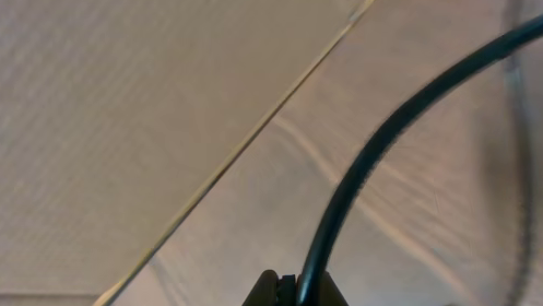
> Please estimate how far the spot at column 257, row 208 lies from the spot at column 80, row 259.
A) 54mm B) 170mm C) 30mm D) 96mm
B
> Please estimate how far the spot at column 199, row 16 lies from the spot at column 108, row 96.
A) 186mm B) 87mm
B
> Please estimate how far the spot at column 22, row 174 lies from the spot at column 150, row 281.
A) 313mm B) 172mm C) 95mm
B
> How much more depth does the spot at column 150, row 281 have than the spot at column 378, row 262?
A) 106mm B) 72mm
A
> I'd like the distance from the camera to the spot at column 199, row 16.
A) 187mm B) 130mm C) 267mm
C
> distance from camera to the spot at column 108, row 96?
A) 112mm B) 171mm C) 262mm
C
